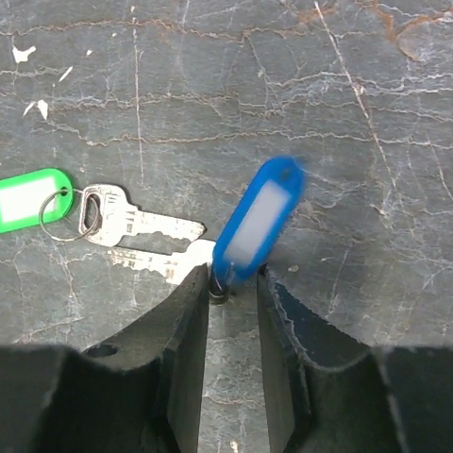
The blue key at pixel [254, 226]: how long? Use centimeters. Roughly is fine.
Around 6 centimeters
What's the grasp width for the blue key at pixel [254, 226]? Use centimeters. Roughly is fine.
Around 2 centimeters
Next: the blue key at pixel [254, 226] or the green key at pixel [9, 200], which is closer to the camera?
The blue key
